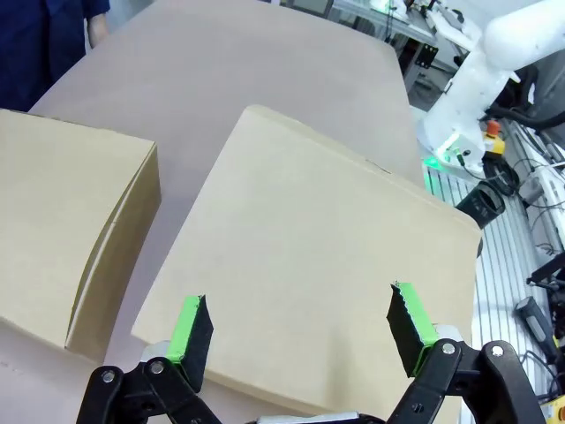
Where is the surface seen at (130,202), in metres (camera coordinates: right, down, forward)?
(-0.121, -0.011, 0.235)

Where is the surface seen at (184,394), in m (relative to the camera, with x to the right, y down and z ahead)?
(-0.027, 0.049, 0.076)

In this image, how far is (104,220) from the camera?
0.21 metres

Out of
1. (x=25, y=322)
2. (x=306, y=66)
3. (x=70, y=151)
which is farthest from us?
(x=306, y=66)

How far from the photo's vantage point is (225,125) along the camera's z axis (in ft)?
1.33

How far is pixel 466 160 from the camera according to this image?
25.65 inches

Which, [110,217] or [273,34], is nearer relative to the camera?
[110,217]

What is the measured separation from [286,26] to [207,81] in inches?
10.87

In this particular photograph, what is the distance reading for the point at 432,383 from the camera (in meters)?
0.07

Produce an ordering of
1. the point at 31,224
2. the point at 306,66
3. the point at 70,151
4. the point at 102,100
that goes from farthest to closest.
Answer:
the point at 306,66 → the point at 102,100 → the point at 70,151 → the point at 31,224

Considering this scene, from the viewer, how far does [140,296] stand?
271mm

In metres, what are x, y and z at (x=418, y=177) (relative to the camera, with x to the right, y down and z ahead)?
(0.180, -0.052, 0.396)

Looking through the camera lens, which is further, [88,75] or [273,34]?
[273,34]

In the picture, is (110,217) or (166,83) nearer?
(110,217)

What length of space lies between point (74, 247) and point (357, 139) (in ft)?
1.18

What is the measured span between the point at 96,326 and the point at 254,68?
44.4cm

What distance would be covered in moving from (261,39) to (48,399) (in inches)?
25.38

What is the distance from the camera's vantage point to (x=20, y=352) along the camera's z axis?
0.704 ft

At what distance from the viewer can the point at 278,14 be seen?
639 mm

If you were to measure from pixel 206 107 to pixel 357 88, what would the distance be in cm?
24.9

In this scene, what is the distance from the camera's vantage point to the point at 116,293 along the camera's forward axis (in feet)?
0.80

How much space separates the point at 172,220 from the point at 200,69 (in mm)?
292

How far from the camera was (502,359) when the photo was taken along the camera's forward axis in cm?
7.6
